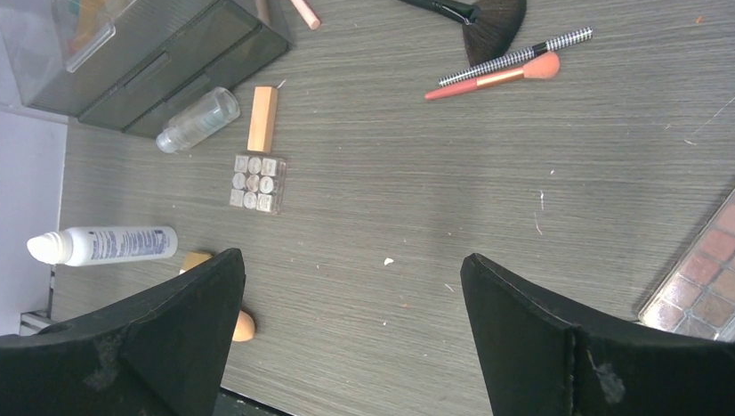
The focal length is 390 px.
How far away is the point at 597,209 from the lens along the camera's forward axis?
0.317 metres

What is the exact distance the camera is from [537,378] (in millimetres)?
88

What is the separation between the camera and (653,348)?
2.13 inches

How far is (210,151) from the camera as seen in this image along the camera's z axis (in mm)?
492

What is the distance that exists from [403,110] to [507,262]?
0.176 m

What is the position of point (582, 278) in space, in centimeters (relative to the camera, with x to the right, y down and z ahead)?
(17.8, 5.8, 31.9)

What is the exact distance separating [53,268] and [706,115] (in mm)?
887

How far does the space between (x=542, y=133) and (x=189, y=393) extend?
33.0cm

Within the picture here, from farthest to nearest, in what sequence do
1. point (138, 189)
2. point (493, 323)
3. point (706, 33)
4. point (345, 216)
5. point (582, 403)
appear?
1. point (138, 189)
2. point (345, 216)
3. point (706, 33)
4. point (493, 323)
5. point (582, 403)

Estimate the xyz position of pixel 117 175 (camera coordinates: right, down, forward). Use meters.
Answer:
(-0.374, -0.049, 0.565)

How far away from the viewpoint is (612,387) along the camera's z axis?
6.2 cm

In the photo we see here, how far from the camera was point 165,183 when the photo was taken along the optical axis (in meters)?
0.523

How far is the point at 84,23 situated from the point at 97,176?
1.059ft

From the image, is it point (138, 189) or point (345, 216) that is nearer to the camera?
point (345, 216)

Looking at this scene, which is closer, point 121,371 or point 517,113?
point 121,371

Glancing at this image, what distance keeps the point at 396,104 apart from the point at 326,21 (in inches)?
5.23

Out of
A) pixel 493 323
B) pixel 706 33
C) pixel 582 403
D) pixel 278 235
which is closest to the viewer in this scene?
pixel 582 403

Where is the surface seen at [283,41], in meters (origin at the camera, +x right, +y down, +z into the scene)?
(-0.094, -0.186, 0.429)

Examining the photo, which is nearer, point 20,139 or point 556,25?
point 556,25

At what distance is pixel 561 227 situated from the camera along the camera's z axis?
0.328m

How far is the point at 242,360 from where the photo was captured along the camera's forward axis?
0.458 m

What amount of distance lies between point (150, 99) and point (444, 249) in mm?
367

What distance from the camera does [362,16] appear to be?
412 mm
